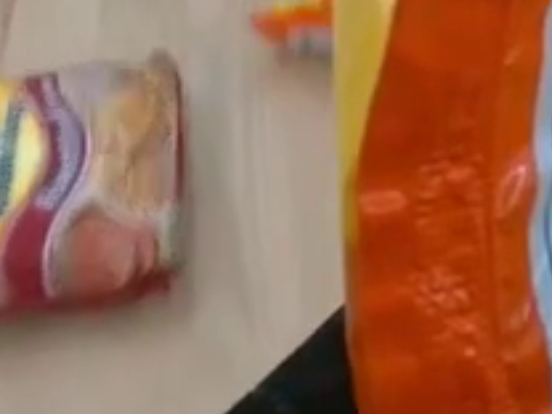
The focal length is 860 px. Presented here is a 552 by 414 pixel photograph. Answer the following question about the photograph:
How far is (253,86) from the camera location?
43.3 centimetres

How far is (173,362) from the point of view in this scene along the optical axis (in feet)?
1.154

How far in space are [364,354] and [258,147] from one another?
344mm

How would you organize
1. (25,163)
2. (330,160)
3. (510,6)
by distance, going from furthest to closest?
1. (330,160)
2. (25,163)
3. (510,6)

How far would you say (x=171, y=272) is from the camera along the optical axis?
0.354 metres

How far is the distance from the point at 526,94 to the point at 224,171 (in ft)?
1.122

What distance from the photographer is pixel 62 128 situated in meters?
0.383

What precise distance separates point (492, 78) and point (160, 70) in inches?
14.14

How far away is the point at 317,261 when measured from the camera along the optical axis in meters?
0.371

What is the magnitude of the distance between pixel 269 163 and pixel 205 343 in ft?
0.305

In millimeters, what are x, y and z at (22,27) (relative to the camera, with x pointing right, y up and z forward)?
(-131, 95, 473)

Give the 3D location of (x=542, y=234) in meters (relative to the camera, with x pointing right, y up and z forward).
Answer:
(0.021, -0.002, 0.066)

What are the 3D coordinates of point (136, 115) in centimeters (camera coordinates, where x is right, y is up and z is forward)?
(-5.9, 4.1, 39.0)

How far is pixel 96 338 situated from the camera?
0.362m

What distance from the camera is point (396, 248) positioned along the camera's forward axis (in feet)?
0.219

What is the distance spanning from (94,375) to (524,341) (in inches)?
11.99

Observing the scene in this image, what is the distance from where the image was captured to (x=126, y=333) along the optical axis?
0.362 m

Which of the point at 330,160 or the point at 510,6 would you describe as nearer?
the point at 510,6

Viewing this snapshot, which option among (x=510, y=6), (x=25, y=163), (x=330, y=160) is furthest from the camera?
(x=330, y=160)

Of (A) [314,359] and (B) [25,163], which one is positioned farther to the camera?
(B) [25,163]

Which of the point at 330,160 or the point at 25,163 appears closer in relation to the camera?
the point at 25,163

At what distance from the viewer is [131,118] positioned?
38.8 cm
